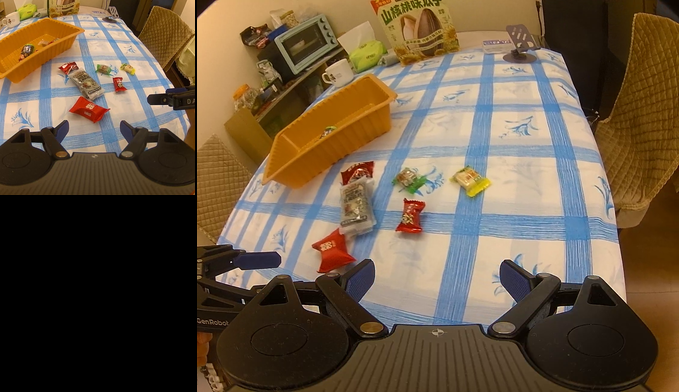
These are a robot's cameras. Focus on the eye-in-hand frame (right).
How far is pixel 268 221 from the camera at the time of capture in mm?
340

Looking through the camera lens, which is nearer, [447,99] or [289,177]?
[289,177]

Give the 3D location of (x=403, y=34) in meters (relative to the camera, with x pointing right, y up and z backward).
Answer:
(-0.096, 0.489, -0.487)

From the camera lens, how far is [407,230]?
23.8cm

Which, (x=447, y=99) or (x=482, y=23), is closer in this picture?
(x=447, y=99)

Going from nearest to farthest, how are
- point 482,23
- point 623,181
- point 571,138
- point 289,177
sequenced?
point 571,138
point 289,177
point 623,181
point 482,23

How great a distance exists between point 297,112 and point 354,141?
1.389m

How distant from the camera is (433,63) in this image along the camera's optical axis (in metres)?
0.538

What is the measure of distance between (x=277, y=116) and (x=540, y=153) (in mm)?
1594

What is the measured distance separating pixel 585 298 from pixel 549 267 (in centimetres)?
13.6

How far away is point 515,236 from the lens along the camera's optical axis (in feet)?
0.701

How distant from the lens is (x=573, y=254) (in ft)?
0.610

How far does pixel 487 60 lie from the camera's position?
1.547 feet

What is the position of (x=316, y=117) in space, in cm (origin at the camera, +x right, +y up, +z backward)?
(-27.8, 20.8, -43.3)

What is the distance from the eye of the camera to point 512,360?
0.142 feet

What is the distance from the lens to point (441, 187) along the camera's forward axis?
0.272 metres

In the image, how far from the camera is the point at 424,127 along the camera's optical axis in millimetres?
353

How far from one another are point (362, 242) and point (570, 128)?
325 mm

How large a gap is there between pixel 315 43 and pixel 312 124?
1.146 m

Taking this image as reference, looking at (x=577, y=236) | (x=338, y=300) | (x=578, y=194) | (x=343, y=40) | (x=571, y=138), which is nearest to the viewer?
(x=338, y=300)

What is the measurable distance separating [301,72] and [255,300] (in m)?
1.460

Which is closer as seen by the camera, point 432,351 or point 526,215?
point 432,351

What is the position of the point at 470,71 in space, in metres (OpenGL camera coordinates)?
(0.076, 0.315, -0.446)
